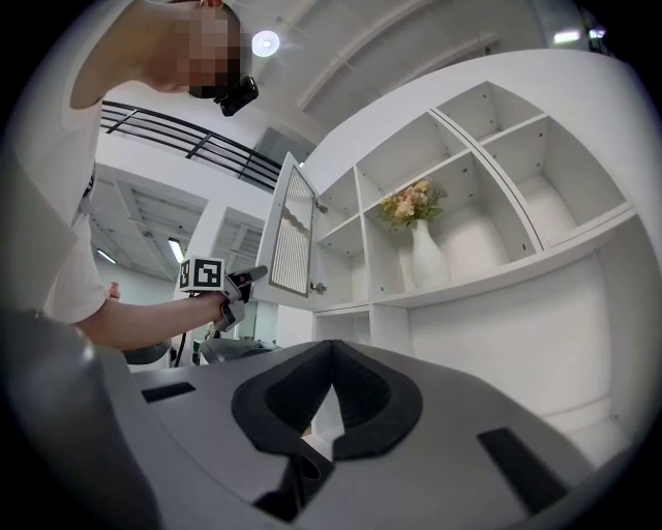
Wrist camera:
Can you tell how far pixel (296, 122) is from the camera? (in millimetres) The depth is 2912 mm.
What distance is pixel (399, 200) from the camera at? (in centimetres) Roughly 43 cm.
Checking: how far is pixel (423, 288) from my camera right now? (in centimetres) 32 cm or so.
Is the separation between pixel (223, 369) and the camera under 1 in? no
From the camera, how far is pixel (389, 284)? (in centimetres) I'd say 51 cm.
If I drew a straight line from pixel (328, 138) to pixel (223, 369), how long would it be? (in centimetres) Approximately 258 cm.
